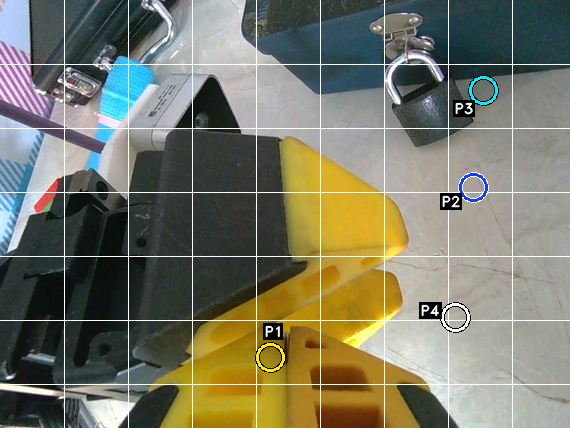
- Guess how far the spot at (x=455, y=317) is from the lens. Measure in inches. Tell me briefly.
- It's 7.0 inches away.
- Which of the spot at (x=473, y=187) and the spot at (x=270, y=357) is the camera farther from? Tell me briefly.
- The spot at (x=473, y=187) is more distant.
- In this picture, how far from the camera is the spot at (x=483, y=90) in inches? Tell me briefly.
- Depth: 7.4 inches.
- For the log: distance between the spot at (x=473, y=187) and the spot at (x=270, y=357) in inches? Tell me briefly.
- Estimated: 6.2 inches.
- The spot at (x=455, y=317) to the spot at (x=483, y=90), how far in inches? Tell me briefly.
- Close to 4.8 inches.
